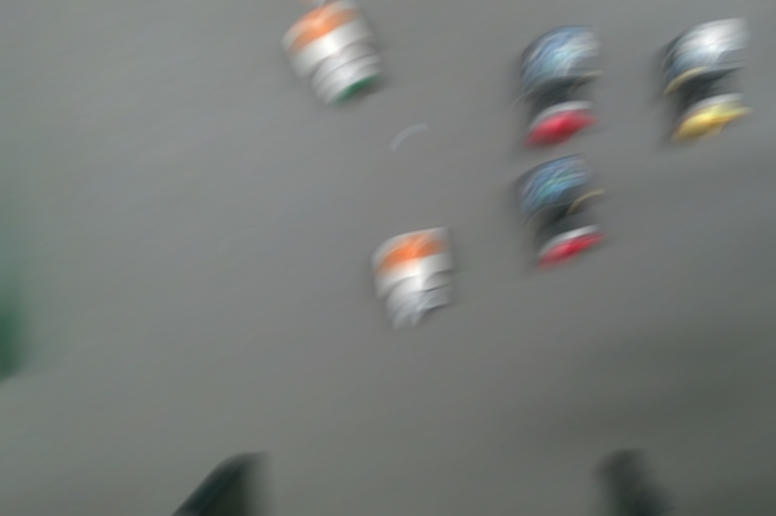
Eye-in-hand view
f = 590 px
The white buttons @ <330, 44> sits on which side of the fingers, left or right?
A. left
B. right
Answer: A
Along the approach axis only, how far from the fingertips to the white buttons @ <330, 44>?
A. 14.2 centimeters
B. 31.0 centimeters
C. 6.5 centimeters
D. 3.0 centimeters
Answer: B
